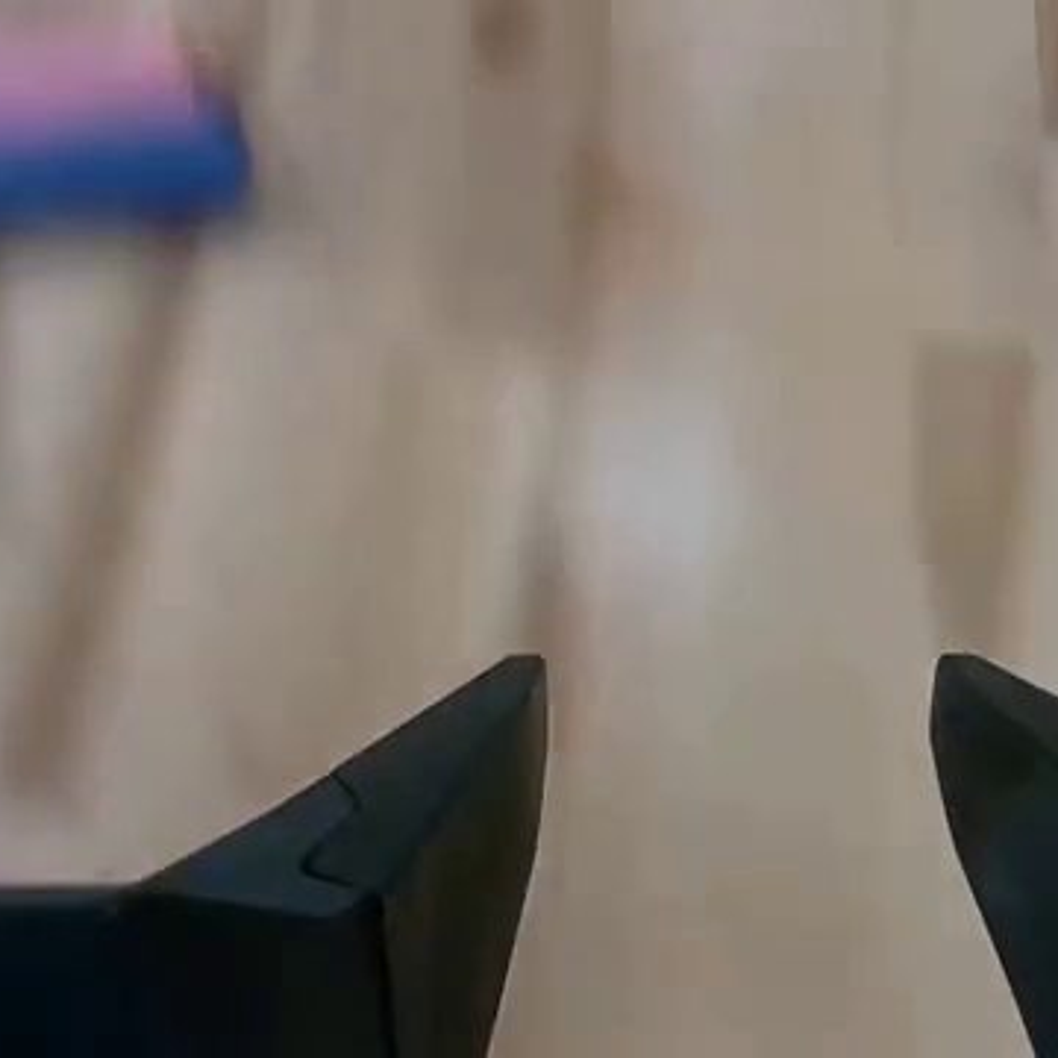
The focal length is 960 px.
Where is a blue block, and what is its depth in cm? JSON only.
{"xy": [124, 174], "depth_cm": 22.8}
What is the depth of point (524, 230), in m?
0.245
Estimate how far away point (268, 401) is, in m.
0.226
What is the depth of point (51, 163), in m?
0.223
